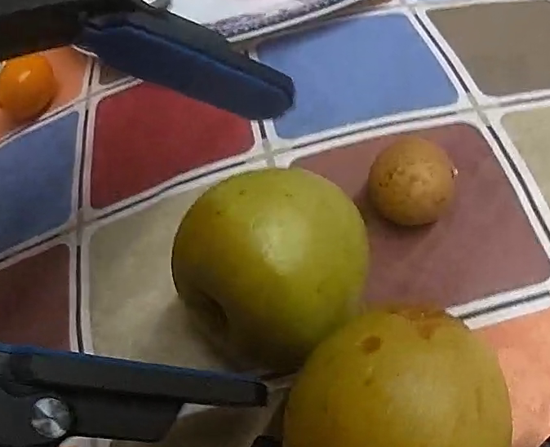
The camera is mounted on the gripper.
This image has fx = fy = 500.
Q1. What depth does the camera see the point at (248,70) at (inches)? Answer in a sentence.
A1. In this image, the depth of the point at (248,70) is roughly 5 inches.

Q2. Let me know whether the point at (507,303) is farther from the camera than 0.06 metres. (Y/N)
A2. Y

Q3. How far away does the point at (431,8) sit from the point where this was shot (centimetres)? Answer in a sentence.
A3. The estimated depth of the point at (431,8) from the camera is 21 centimetres.

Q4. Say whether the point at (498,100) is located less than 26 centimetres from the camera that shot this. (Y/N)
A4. Y

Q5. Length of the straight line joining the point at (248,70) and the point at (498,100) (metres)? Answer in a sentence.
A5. Taking depth into account, the point at (248,70) and the point at (498,100) are 0.10 metres apart.

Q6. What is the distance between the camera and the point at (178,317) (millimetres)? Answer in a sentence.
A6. The point at (178,317) lies at roughly 152 millimetres from the camera.

